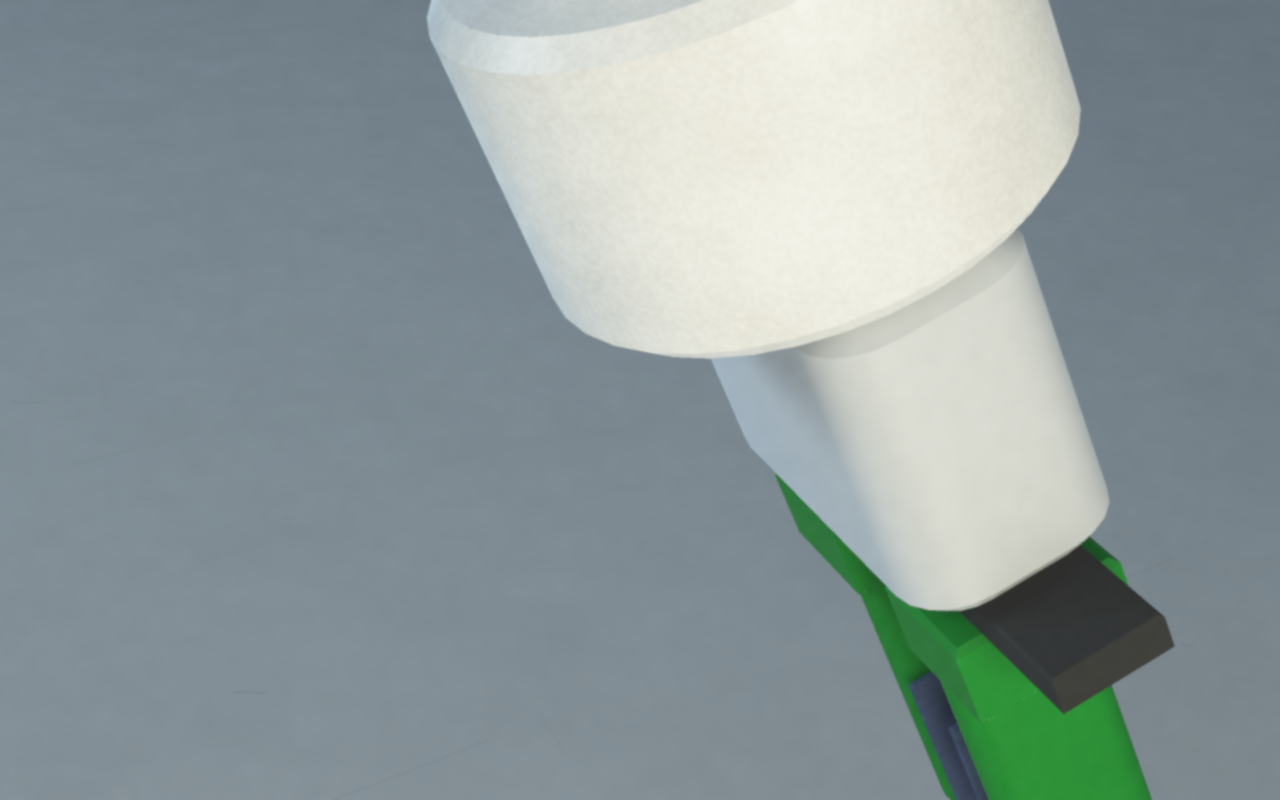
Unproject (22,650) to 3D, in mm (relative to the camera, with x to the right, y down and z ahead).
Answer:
(-257, 104, 950)

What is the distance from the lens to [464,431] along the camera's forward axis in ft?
3.837

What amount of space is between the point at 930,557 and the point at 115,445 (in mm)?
912

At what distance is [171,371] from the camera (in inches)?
48.88

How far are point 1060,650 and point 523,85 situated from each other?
9.6 centimetres

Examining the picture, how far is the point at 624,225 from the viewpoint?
0.861ft

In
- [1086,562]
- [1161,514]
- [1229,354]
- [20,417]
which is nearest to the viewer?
[1086,562]

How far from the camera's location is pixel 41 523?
1.063 m

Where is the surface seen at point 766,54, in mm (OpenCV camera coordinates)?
(14, -37, 246)

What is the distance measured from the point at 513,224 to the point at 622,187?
48.58 inches

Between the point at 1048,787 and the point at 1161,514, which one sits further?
the point at 1161,514

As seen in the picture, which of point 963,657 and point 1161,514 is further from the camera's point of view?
point 1161,514

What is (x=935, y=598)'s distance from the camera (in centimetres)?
29.1

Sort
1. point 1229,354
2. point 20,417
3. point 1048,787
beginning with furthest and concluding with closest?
1. point 1229,354
2. point 20,417
3. point 1048,787

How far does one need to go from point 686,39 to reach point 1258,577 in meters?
0.836

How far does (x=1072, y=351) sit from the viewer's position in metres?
1.285

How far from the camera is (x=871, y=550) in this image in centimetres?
29.6

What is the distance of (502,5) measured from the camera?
0.266 metres

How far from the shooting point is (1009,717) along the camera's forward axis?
12.62 inches

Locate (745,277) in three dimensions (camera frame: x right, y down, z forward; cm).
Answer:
(1.2, -1.4, 26.2)

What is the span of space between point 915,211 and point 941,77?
0.015 metres

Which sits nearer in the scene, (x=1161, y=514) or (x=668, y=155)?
(x=668, y=155)
